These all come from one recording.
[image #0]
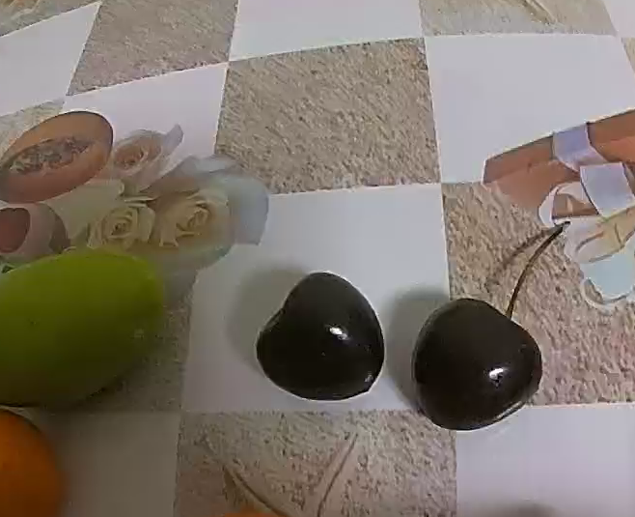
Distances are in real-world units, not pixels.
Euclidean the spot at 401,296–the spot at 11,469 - 10.1 cm.
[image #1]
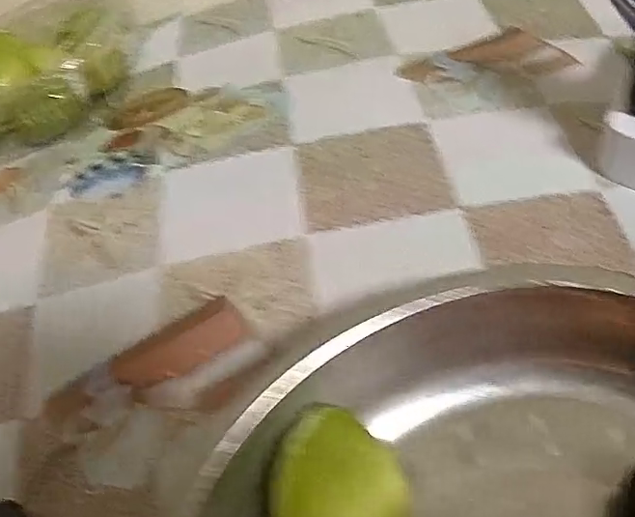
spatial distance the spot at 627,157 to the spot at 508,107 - 7.1 cm.
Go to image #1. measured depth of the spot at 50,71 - 31.1 cm.
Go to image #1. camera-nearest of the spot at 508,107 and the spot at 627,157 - The spot at 627,157.
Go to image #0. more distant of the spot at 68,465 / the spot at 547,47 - The spot at 547,47.
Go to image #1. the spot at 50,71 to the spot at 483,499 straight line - 31.4 cm.
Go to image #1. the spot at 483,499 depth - 17.0 cm.
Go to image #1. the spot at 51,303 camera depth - 25.7 cm.
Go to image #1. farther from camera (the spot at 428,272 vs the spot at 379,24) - The spot at 379,24.
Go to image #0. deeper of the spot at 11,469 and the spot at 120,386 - The spot at 120,386.
